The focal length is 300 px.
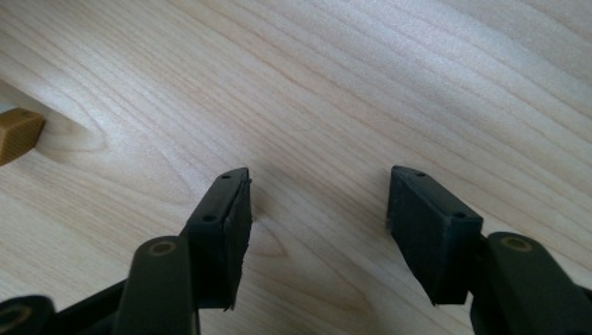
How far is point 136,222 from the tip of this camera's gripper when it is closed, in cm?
7.0

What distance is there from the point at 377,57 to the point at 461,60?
2.8cm

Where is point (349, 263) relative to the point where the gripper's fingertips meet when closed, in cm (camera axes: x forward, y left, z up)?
(0.0, -1.1, -2.9)

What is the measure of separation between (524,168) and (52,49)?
0.170 meters

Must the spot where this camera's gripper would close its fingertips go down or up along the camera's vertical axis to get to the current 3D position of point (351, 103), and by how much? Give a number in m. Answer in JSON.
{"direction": "up", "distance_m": 0.028}

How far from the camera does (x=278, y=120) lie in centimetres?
10.6

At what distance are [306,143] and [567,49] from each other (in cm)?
9.2

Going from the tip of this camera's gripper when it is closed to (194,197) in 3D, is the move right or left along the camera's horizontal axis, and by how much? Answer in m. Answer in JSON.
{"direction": "left", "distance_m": 0.046}

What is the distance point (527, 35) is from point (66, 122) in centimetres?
16.2

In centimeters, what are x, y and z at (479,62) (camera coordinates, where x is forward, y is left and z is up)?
(10.2, -6.2, 3.6)

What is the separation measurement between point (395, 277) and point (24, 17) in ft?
0.524

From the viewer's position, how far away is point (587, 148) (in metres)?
0.105

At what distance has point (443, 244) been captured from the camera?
0.066m

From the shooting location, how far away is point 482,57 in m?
0.101

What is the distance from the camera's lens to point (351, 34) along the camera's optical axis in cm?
10.2

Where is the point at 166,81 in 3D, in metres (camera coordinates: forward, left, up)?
(0.105, 0.045, 0.030)

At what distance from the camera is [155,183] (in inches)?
4.34

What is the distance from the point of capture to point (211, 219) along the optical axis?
0.067 meters

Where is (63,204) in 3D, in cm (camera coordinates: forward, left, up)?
(11.2, 8.6, -1.4)

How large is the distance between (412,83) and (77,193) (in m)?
0.127

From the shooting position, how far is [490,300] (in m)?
0.061

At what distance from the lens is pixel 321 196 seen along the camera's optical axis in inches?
4.31
